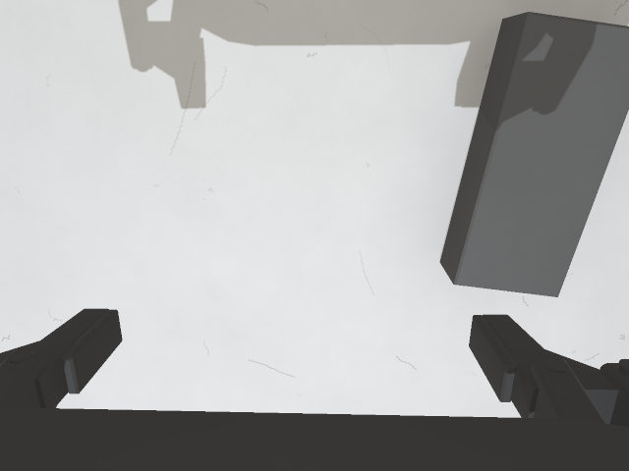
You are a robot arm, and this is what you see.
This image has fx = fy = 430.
3D dist point (142, 151) to the block seen at (538, 152) ... 15.9 centimeters.
camera range to the block seen at (538, 152) ... 16.0 centimeters.
closer: point (277, 112) or point (16, 289) ... Point (277, 112).
closer to camera (point (570, 352) vs point (142, 151)) ... Point (142, 151).
lens-to-point (620, 276) distance ... 20.5 centimeters.
depth at point (222, 368) ... 22.6 centimeters.
point (482, 4) distance from viewpoint ... 16.5 centimeters.
point (16, 289) / point (570, 352) distance ... 27.7 centimeters.
